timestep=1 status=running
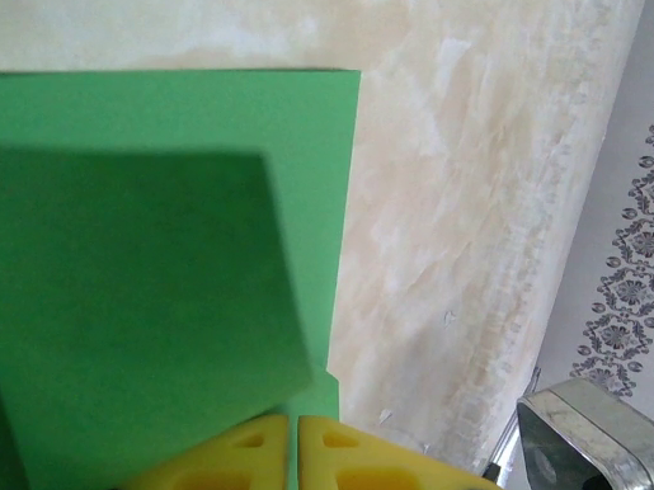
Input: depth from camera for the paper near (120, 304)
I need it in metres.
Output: 0.057 m
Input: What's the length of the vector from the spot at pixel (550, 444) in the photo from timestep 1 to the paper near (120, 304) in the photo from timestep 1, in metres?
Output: 0.146 m
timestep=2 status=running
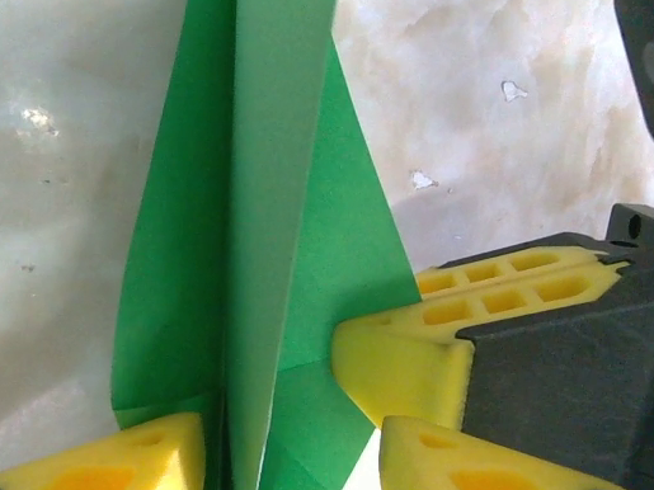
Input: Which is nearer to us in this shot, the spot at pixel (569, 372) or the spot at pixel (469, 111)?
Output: the spot at pixel (569, 372)
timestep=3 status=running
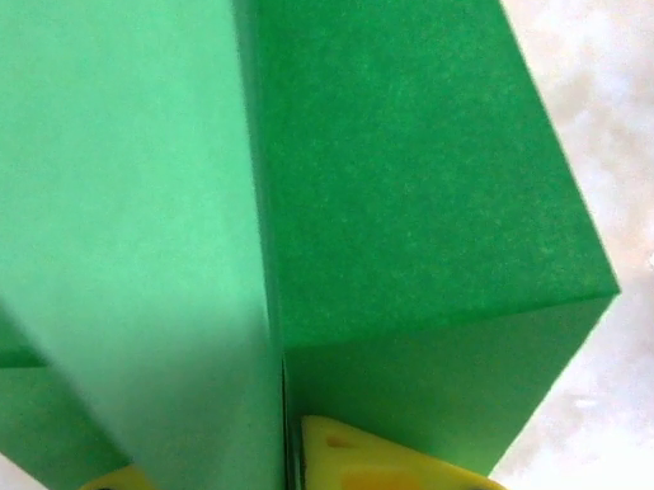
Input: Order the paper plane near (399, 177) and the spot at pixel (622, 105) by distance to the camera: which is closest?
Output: the paper plane near (399, 177)
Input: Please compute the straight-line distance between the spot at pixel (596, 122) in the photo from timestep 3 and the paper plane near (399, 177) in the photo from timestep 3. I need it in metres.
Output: 0.089 m
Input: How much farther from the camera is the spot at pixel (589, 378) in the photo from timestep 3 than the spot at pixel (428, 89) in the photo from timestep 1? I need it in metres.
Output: 0.024 m
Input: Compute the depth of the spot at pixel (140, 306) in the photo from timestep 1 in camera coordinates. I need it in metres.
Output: 0.059 m
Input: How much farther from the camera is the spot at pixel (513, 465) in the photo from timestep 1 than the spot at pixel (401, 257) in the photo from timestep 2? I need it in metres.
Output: 0.557 m
